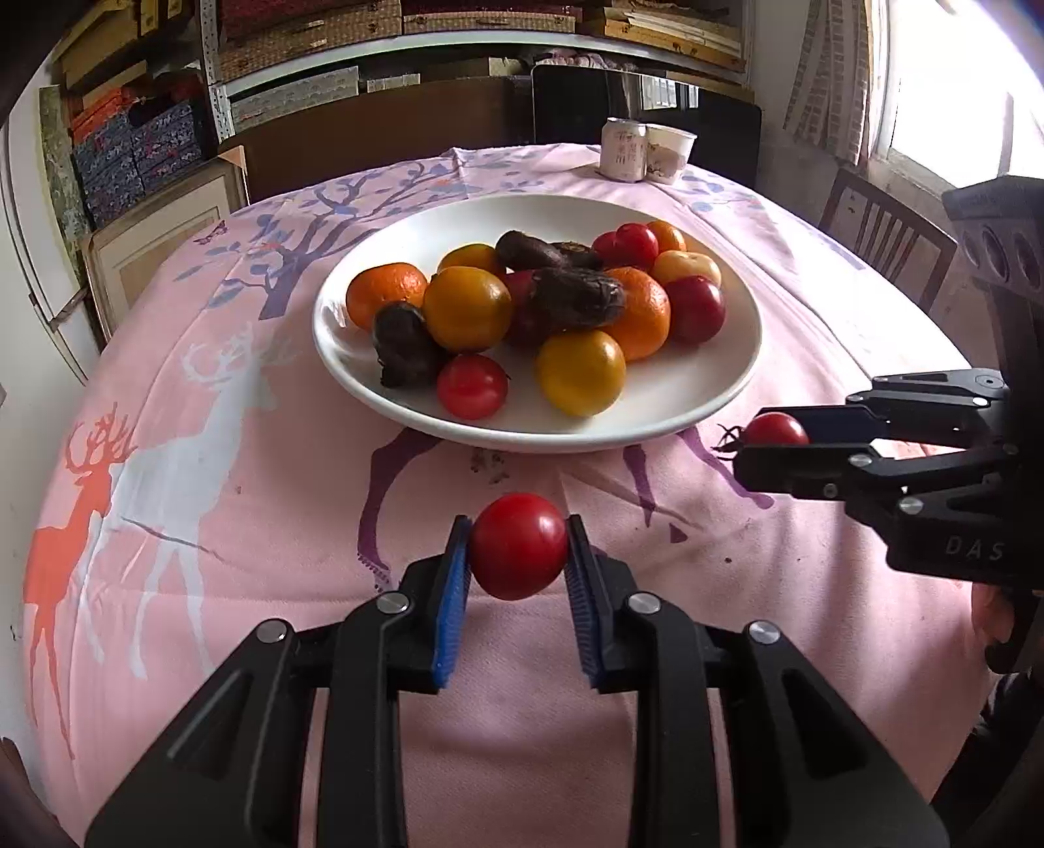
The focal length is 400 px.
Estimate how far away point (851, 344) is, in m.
0.23
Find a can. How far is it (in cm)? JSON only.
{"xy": [621, 163], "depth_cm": 44.3}
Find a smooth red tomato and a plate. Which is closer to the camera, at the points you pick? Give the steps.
Smooth red tomato: pixel (516, 546), depth: about 10.1 cm
Plate: pixel (672, 390), depth: about 18.6 cm
Depths: 10.1 < 18.6
Answer: smooth red tomato
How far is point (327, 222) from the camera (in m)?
0.36
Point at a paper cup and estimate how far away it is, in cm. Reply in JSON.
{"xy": [669, 145], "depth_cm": 42.0}
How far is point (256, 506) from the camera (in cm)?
15.1
